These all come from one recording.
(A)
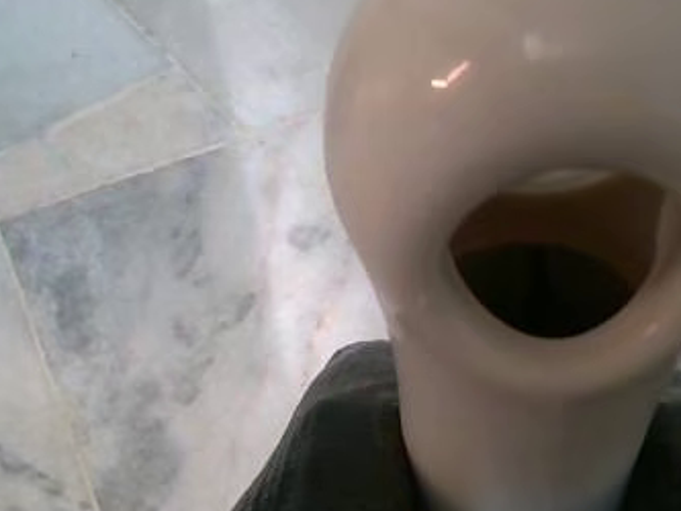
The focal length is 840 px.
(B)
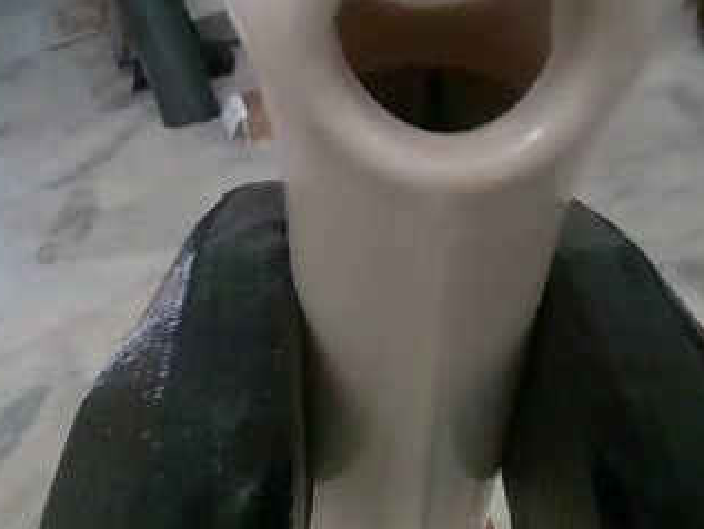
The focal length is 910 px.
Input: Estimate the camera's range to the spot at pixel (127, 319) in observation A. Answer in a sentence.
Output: Along the camera's viewing axis, the spot at pixel (127, 319) in observation A is 27.5 inches out.
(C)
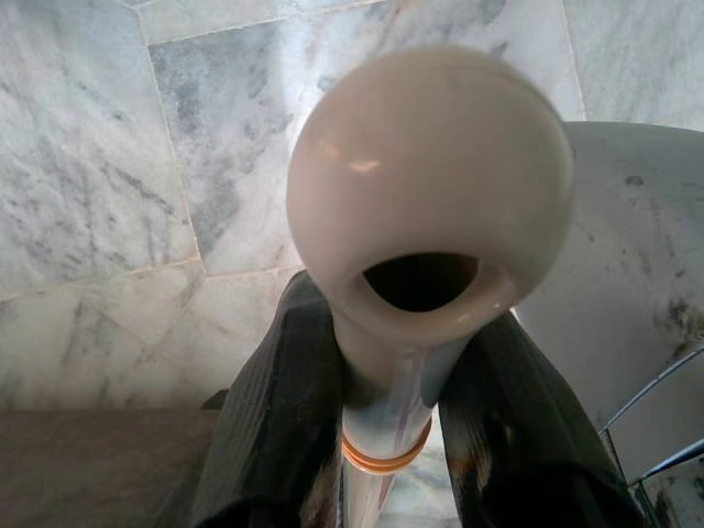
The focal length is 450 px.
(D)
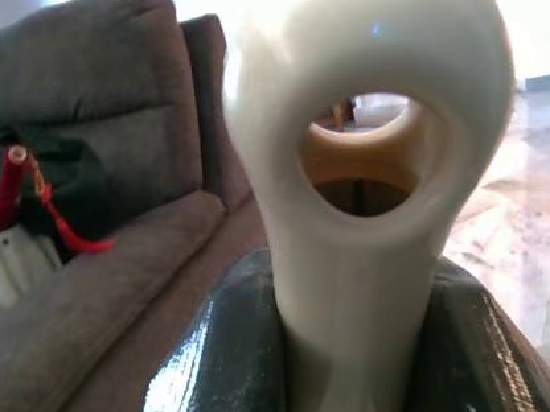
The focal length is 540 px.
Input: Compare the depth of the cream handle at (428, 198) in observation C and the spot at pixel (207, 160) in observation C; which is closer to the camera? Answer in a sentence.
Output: Of the cream handle at (428, 198) in observation C and the spot at pixel (207, 160) in observation C, the camera is closer to the cream handle at (428, 198) in observation C.
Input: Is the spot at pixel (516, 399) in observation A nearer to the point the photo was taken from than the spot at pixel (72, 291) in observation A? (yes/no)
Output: yes
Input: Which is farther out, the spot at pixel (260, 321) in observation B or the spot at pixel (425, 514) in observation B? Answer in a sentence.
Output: Of the two, the spot at pixel (260, 321) in observation B and the spot at pixel (425, 514) in observation B, the farther is the spot at pixel (425, 514) in observation B.
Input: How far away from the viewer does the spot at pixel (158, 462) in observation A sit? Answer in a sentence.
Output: The range from the camera to the spot at pixel (158, 462) in observation A is 27.6 inches.
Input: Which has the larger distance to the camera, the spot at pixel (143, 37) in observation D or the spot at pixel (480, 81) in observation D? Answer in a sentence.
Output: Between the spot at pixel (143, 37) in observation D and the spot at pixel (480, 81) in observation D, the object deeper in the scene is the spot at pixel (143, 37) in observation D.
